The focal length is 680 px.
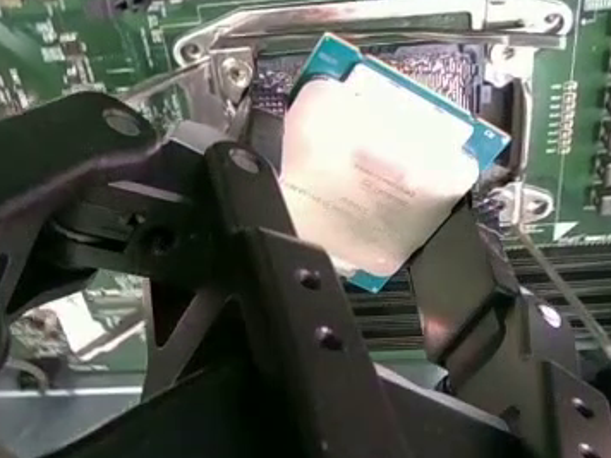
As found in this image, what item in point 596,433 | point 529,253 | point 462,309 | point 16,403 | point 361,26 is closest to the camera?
point 596,433

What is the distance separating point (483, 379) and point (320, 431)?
56mm

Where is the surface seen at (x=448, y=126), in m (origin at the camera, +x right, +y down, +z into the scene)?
(0.030, -0.021, 0.140)

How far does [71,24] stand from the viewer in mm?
179

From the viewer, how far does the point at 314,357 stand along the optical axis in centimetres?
7.4

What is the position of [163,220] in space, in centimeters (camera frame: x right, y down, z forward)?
(-2.2, -0.1, 10.4)

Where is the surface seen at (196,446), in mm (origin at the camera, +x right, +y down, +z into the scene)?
(-11, 21, 67)

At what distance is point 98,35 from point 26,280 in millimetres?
103

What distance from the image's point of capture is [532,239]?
0.21 m

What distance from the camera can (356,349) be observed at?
0.08 meters

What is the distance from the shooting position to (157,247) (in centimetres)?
10.7

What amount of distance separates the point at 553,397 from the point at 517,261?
0.413 ft

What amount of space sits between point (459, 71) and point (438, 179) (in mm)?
45

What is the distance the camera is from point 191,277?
0.360 feet

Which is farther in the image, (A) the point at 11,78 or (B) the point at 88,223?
(A) the point at 11,78

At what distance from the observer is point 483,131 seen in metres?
0.14

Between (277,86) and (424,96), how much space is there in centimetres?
5.3

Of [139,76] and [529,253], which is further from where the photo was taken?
[529,253]

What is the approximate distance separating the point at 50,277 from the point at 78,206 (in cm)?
1.1

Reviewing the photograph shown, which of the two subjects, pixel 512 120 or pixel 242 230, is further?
pixel 512 120

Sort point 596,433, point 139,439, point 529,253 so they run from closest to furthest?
point 139,439 → point 596,433 → point 529,253

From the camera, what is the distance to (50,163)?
3.46 inches

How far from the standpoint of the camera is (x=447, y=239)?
0.15m
